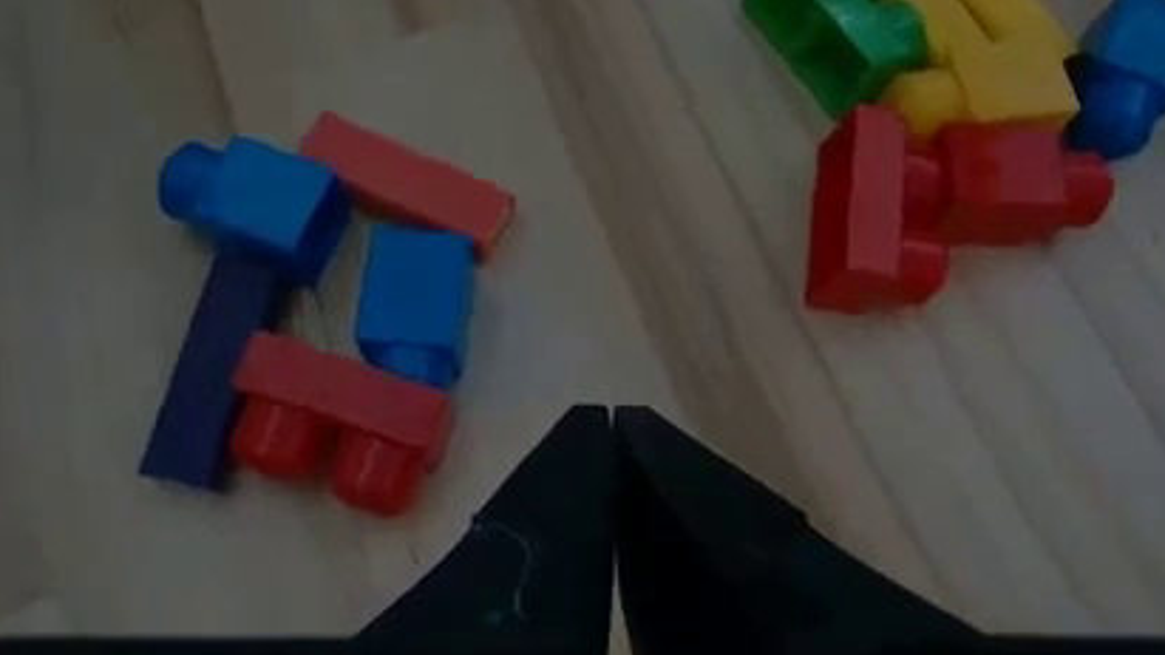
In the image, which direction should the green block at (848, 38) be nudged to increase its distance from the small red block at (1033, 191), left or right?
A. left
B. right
A
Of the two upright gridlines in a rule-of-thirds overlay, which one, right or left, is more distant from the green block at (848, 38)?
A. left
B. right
A
